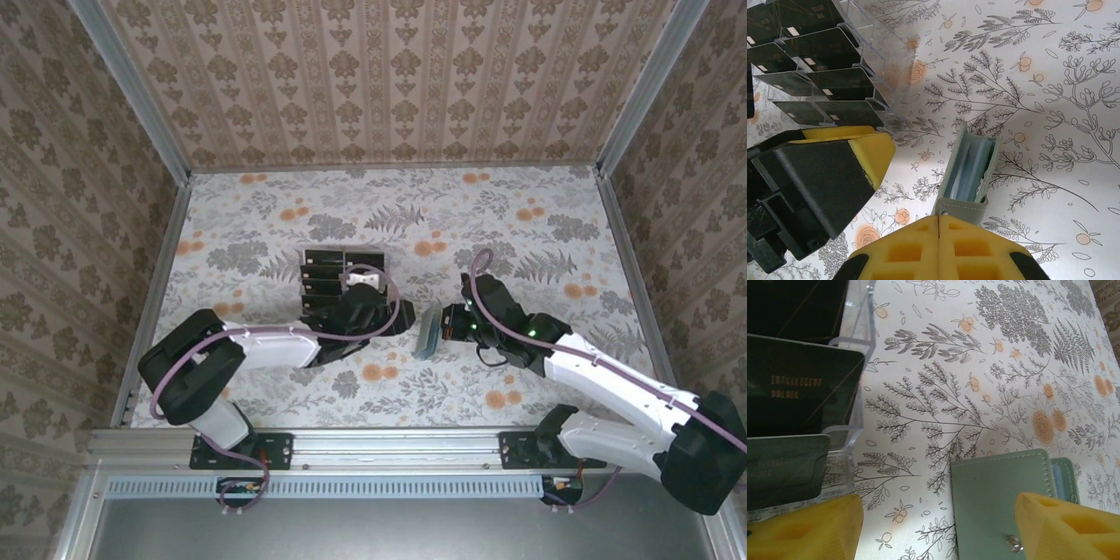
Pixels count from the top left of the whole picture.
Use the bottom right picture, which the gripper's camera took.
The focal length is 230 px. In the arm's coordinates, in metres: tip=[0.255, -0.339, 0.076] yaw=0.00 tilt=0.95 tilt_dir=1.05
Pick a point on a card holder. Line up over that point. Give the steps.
Card holder: at (1004, 501)
Spot straight below the gripper: (884, 501)
Offset right in the picture ≈ 0.057 m
Offset up in the picture ≈ -0.001 m
Picture right, in the arm's axes = (cos(yaw), sin(yaw)) = (cos(0.00), sin(0.00)) = (1.000, 0.000)
Picture up, in the arm's axes = (-sin(yaw), cos(yaw)) = (0.000, 1.000)
Move = offset right * picture right + offset up * picture up = 0.057 * (1.000, 0.000) + (-0.001) * (0.000, 1.000) = (0.057, -0.001) m
Target = tip + move = (0.255, -0.339) + (0.057, -0.001) = (0.312, -0.340) m
Length of the move = sqrt(0.057^2 + (-0.001)^2) = 0.057 m
Already lined up (within 0.02 m)? 0.057 >= 0.02, so no
